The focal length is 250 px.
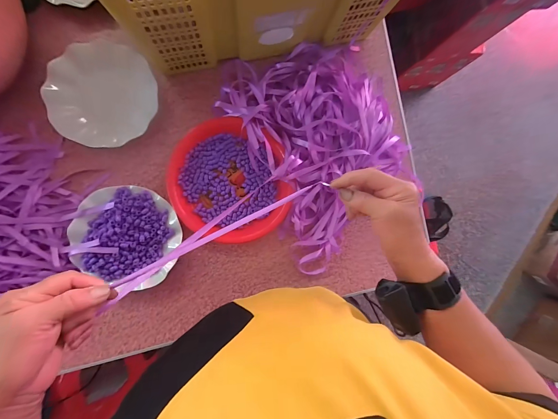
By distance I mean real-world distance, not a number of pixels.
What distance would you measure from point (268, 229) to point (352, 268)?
0.634ft

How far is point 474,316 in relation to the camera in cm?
29.7

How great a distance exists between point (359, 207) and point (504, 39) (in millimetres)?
1705

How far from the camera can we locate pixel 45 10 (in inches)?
18.03

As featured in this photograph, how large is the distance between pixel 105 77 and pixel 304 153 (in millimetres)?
399

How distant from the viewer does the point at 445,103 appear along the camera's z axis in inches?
53.77

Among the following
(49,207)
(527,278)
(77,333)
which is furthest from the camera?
(527,278)

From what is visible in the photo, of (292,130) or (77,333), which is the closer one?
(77,333)

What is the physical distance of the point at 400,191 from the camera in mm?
286

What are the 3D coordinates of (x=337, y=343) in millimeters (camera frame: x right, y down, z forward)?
(47, 107, 203)

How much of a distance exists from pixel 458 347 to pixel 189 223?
427 mm

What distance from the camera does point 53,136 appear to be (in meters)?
0.456

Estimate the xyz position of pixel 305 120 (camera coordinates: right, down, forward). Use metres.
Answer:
(0.048, -0.164, 0.466)

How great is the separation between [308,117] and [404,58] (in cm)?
92.7

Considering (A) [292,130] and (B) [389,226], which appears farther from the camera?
(A) [292,130]

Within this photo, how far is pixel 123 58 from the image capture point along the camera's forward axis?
1.528 ft

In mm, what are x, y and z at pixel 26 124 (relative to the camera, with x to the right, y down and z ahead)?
(-447, -150, 448)

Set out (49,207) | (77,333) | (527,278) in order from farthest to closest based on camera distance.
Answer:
(527,278), (49,207), (77,333)

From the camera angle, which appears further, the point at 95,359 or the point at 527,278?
the point at 527,278

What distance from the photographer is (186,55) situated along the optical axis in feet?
1.430

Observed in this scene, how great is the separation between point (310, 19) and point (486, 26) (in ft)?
2.625

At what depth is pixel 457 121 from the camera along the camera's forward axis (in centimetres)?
137.2

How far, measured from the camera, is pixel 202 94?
49.3 cm
